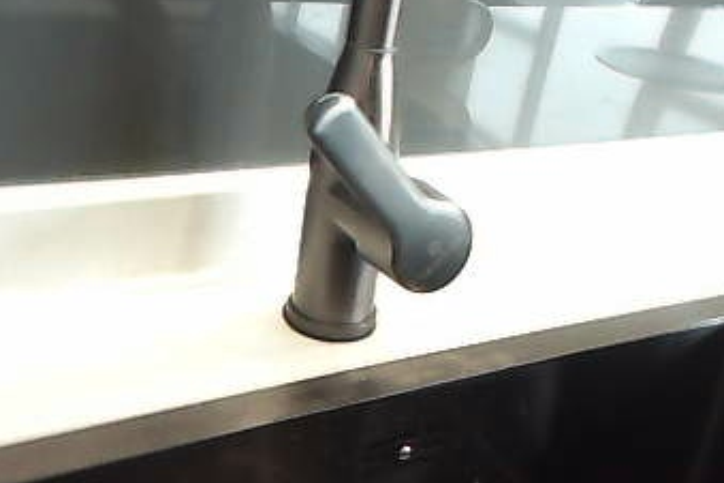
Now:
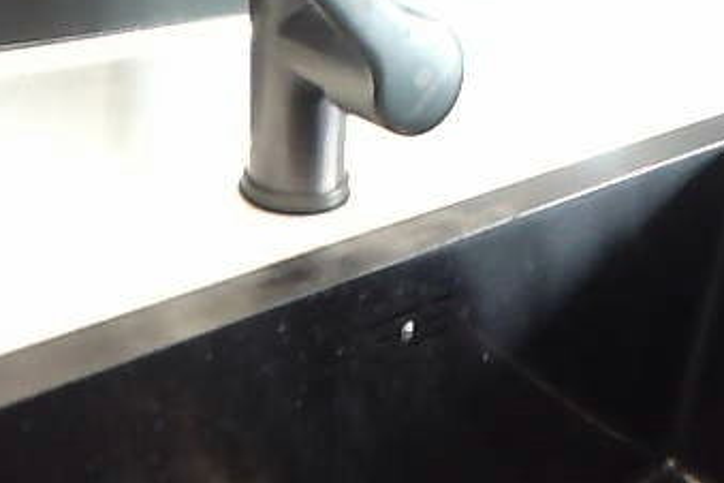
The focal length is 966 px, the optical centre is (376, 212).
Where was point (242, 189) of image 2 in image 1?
[284, 312]
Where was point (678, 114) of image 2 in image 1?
[691, 284]
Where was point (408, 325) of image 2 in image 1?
[406, 448]
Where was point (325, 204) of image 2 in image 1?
[352, 334]
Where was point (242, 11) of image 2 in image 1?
[306, 163]
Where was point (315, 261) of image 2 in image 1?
[333, 383]
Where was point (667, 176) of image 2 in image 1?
[661, 343]
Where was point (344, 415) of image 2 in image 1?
out of view
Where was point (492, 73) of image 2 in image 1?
[527, 227]
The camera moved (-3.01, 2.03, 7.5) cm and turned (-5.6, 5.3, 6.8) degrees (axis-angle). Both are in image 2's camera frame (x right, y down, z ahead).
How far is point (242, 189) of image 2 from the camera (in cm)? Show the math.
Same point in image 1: (284, 312)
Lens distortion: small
Without the rotation = (284, 312) rotated by (5.6, -5.3, -6.8) degrees = (201, 234)
Parallax in y = 234 - 189 = 45 px
Pixels from centre = 234 - 212 = 22 px
Depth = (focal length * move down - pixels from centre * move ahead) / parallax = (966 * 2.03 - 22 * 7.5) / 45 = (1960.98 - 165) / 45 = 1795.98 / 45 = 39.9 cm
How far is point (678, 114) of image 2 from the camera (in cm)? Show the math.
Same point in image 1: (691, 284)
Lens distortion: small
Without the rotation = (691, 284) rotated by (5.6, -5.3, -6.8) degrees = (595, 157)
Parallax in x = 595 - 678 = -83 px
Pixels from centre = 595 - 376 = 219 px
Depth = (focal length * move right - pixels from centre * move ahead) / parallax = (966 * (-3.01) - 219 * 7.5) / (-83) = (-2907.66 - 1642.5) / (-83) = -4550.16 / (-83) = 54.8 cm
